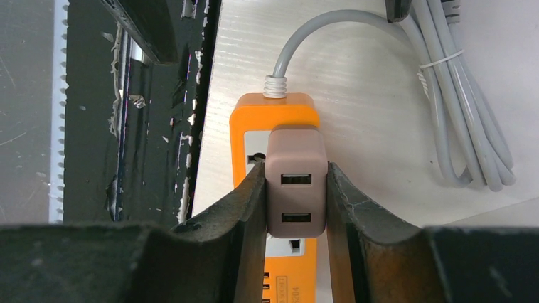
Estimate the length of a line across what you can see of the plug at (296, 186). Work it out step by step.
Real size ≈ 5.2 cm
Edges: (295, 126), (297, 237)
Apparent size = √((297 − 295)² + (237 − 126)²) = 111 px
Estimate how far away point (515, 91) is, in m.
0.202
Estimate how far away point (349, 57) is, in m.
0.215
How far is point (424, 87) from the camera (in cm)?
18.4
